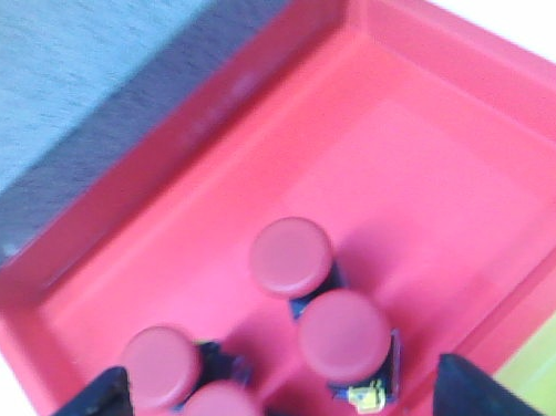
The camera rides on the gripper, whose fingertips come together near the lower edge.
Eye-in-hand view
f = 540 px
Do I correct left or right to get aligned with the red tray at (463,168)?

Right.

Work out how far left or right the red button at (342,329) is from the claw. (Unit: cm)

Right by 2.3cm.

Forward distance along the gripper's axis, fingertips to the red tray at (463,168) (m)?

About 0.212m.

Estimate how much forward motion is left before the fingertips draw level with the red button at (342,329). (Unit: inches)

About 3.7in.

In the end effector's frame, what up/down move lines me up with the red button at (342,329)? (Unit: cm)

Down by 3.4cm.

